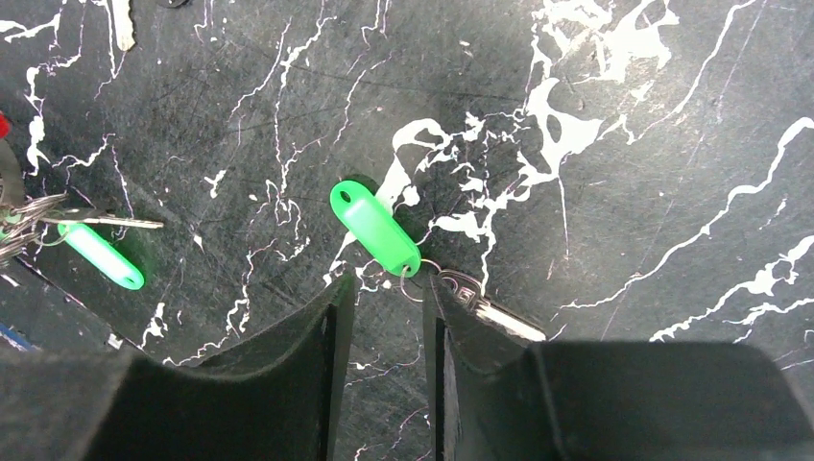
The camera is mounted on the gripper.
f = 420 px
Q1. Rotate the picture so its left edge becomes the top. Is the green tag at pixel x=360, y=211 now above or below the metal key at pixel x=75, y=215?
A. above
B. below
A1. B. below

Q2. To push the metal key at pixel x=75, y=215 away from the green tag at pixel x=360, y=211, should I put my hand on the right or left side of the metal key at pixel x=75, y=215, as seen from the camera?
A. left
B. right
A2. B. right

